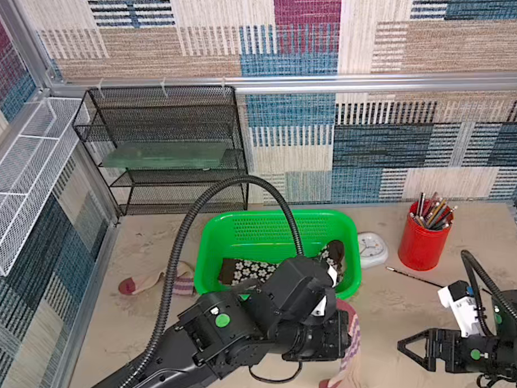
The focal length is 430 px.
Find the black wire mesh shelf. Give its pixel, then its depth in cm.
(160, 150), 108.1 cm
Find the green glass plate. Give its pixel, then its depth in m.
(118, 154), 1.028 m
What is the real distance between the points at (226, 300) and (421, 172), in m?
0.877
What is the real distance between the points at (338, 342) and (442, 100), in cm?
72.2
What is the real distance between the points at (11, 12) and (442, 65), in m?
0.875
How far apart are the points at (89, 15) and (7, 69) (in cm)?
19.1
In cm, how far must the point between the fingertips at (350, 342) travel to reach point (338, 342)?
10.8
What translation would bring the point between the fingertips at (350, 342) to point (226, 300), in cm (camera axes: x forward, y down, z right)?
-19.7, -8.9, -15.7
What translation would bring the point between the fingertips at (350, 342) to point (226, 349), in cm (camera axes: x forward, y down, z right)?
-23.0, -4.3, -15.1
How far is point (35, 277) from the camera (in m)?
0.911
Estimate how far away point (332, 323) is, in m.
0.574
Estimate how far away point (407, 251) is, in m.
1.106
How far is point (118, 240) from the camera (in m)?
1.171
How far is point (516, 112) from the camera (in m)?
1.055
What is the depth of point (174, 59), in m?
0.920
